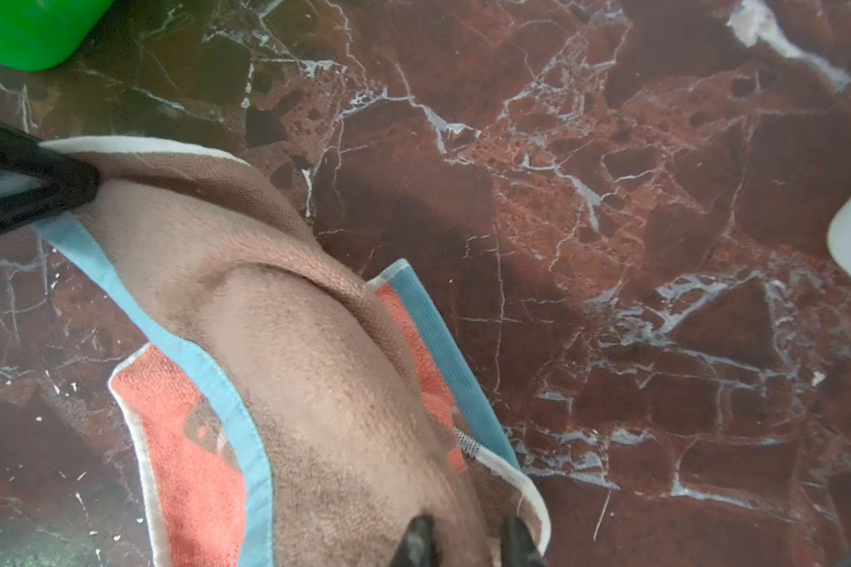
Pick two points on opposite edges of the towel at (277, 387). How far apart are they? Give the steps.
Physical size ~ 17.1 cm
Opposite edges: (132, 432), (447, 336)
Apparent size = sqrt((447 - 132)**2 + (432 - 336)**2) = 329 px
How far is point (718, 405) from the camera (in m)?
0.175
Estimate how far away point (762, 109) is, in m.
0.193
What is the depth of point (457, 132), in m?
0.214
